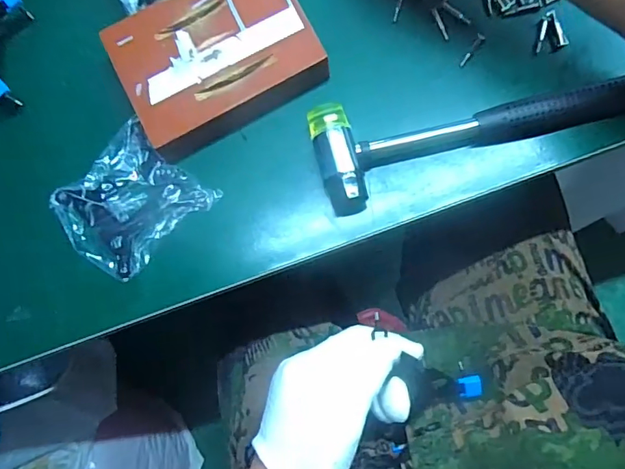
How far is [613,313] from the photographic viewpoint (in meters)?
1.064

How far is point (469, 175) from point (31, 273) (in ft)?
1.125

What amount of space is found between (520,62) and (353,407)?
0.905 feet

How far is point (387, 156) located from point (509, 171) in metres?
0.090

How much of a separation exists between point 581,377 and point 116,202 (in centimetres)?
32.8

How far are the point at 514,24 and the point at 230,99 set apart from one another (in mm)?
217

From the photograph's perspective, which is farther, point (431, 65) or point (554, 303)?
point (554, 303)

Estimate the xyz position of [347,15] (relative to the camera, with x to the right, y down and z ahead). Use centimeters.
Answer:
(2.7, -16.6, 37.9)

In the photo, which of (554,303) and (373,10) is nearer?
(373,10)

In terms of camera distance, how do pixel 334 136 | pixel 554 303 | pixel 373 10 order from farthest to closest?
pixel 554 303 → pixel 373 10 → pixel 334 136

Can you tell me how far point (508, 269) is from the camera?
507 millimetres

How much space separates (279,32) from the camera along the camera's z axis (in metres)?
0.352

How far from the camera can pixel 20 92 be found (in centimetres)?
39.5

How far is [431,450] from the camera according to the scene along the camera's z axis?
272 millimetres

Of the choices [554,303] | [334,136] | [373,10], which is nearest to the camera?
[334,136]

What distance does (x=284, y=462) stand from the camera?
0.289 m

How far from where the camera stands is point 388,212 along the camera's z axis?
0.356 m

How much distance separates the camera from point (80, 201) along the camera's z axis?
1.219 ft

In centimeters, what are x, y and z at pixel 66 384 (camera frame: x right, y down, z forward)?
(-38.3, 23.4, 73.9)

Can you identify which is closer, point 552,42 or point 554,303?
point 552,42

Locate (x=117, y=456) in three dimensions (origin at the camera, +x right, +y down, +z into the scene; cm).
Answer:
(-35.2, 40.2, 85.1)

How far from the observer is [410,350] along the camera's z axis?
0.318m

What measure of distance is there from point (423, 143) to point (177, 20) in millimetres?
201
